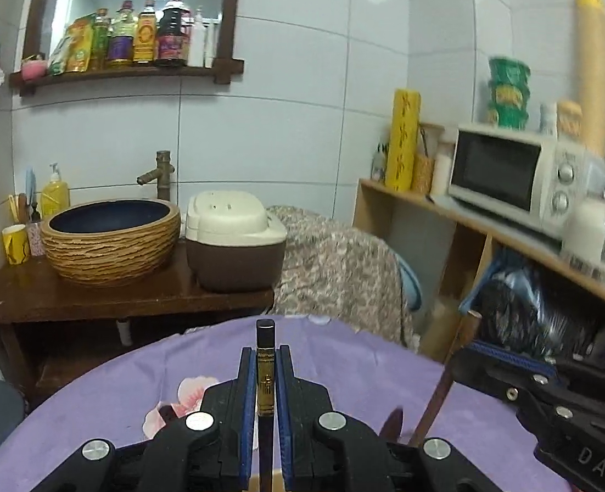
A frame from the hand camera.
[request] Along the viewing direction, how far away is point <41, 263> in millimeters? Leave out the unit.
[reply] 749
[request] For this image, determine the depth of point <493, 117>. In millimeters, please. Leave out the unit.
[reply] 858
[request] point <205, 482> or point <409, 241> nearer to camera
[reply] point <205, 482>
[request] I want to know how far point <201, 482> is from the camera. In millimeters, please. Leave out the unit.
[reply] 59
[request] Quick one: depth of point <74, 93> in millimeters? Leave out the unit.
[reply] 803
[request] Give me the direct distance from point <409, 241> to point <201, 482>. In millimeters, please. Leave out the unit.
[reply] 1345
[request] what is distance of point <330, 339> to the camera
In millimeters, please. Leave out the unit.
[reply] 576
